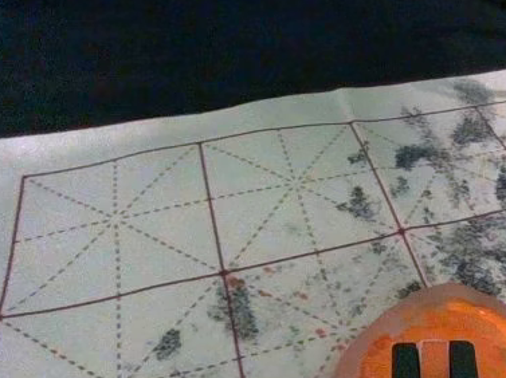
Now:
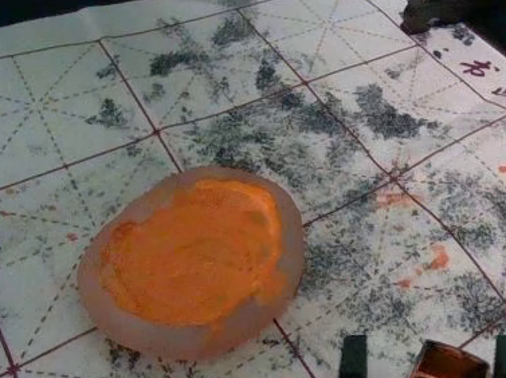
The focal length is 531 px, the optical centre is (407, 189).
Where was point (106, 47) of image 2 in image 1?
[357, 131]
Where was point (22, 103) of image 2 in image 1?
[283, 179]
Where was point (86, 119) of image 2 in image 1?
[337, 205]
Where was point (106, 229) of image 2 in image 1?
[360, 337]
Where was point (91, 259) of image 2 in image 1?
[348, 369]
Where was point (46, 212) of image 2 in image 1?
[298, 300]
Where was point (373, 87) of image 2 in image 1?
out of view
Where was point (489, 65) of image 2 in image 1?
out of view
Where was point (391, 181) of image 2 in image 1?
out of view
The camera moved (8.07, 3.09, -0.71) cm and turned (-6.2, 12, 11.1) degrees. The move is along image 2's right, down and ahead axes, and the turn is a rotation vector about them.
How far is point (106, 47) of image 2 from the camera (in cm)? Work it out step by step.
Same point in image 1: (357, 131)
Lens distortion: small
With the camera's turn undone = (357, 131) rotated by (6.2, -12, -11.1) degrees = (223, 91)
Shift in x = 223 − 106 = 117 px
Pixels from centre = 223 − 407 = -184 px
Depth = (focal length × move right − pixels from centre × move ahead) / shift = (531 × 8.07 − (-184) × (-0.71)) / 117 = (4285.17 − 130.64) / 117 = 4154.53 / 117 = 35.5 cm
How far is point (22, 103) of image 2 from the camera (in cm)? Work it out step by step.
Same point in image 1: (283, 179)
Lens distortion: too large to triangulate
Depth ≈ 30.4 cm
